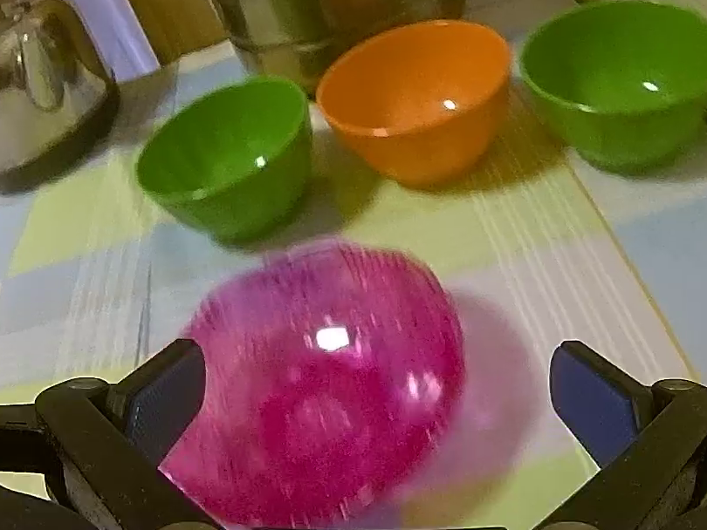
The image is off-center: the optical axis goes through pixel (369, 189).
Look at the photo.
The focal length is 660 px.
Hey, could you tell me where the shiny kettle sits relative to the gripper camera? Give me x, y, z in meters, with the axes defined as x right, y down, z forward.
[-0.384, -0.114, 0.623]
